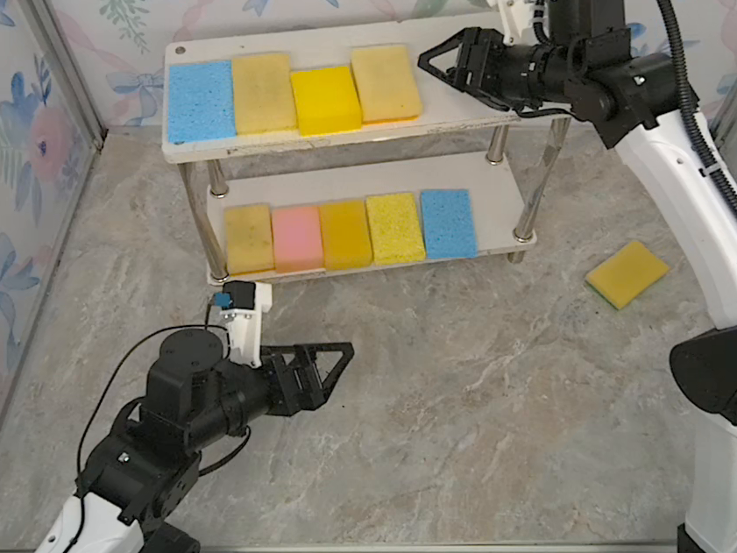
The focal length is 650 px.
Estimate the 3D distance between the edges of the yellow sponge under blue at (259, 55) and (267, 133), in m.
0.110
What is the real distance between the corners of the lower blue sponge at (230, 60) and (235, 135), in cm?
11.3
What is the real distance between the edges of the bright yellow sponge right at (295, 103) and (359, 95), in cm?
7.4
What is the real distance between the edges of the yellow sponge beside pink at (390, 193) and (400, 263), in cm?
11.9
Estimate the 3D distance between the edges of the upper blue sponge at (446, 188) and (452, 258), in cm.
12.1
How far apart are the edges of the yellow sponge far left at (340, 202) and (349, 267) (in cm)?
11.0
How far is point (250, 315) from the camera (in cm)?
69.8
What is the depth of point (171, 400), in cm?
57.2
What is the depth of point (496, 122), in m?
0.773
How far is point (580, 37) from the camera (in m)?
0.606
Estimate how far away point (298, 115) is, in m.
0.733
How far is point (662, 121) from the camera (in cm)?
54.9
